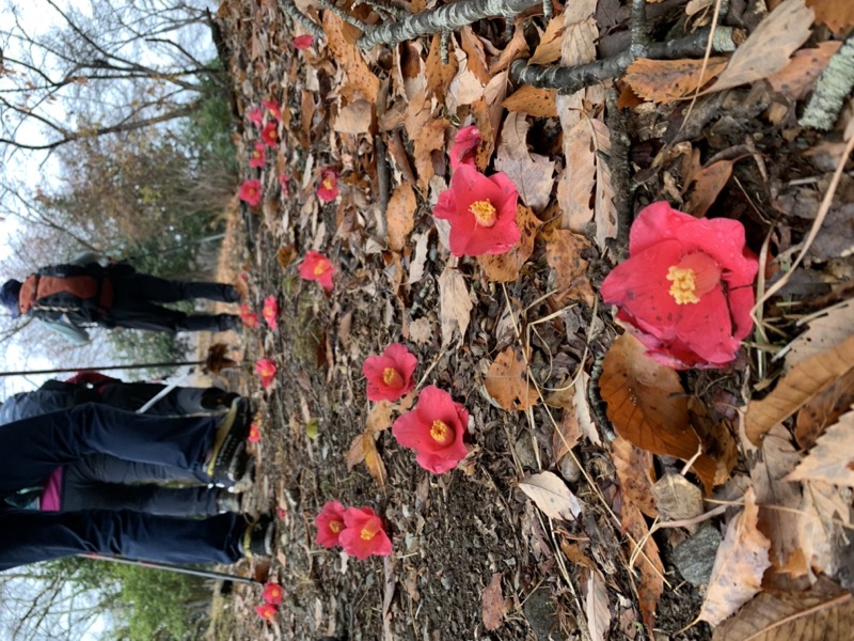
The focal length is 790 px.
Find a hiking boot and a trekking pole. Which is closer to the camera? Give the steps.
Hiking boot: at (231, 443), depth ≈ 234.6 cm
Trekking pole: at (173, 567), depth ≈ 263.0 cm
Compare the depths: 234.6 < 263.0
Answer: hiking boot
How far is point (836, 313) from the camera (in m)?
0.922
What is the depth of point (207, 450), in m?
2.271
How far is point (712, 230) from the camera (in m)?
0.961
